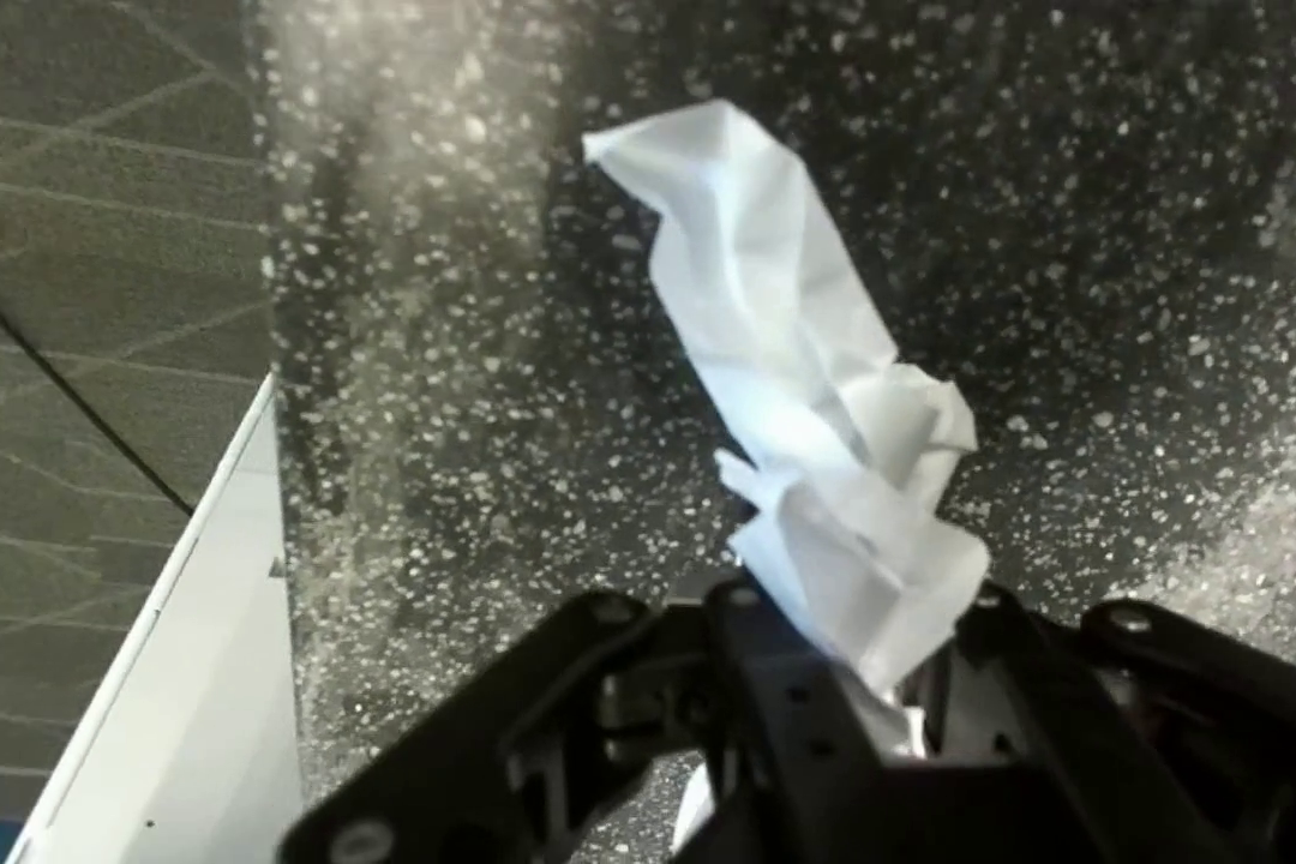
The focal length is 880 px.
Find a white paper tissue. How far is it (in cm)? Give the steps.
Location: (852, 430)
Opposite edges: (710, 102), (919, 663)
Apparent span = √((919 − 710)² + (663 − 102)²) = 599 px
Physical span ≈ 8.8 cm
Depth = focal length × physical span ÷ apparent span = 880 × 8.8 ÷ 599 = 12.9 cm
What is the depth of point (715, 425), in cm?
17.0
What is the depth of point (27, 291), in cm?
106.3
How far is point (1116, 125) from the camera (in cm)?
13.6
